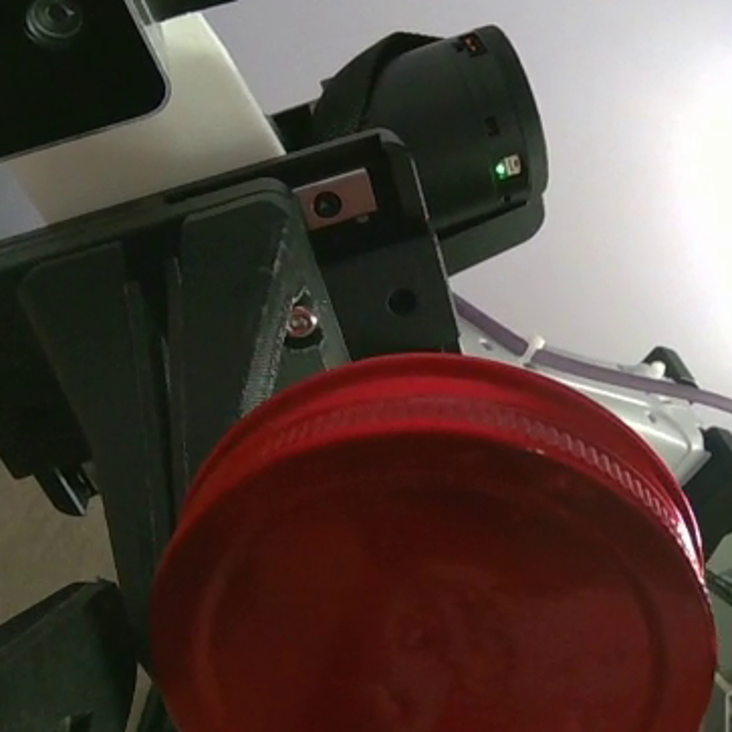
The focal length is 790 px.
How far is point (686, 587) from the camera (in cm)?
7.6
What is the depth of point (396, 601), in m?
0.082
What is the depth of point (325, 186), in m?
0.165
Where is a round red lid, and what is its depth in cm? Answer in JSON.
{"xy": [430, 595], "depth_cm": 8.1}
